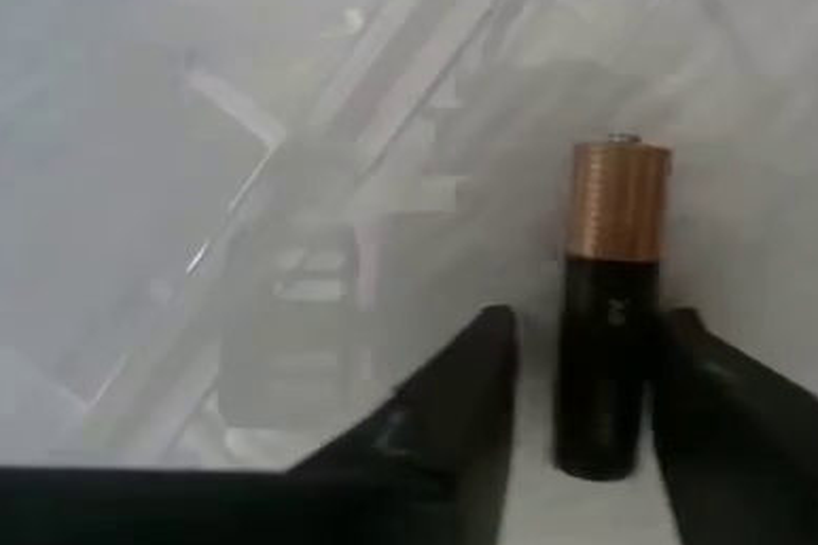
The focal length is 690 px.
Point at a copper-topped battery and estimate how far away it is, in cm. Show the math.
Location: (619, 187)
Endpoints: (573, 193), (663, 201)
Apparent size = sqrt((663 - 573)^2 + (201 - 193)^2) = 90 px
Physical size: about 1.2 cm
Depth = focal length * physical size / apparent size = 690 * 1.2 / 90 = 9.2 cm
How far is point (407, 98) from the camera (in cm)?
9.7
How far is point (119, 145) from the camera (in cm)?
9.9
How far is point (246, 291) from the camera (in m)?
0.101
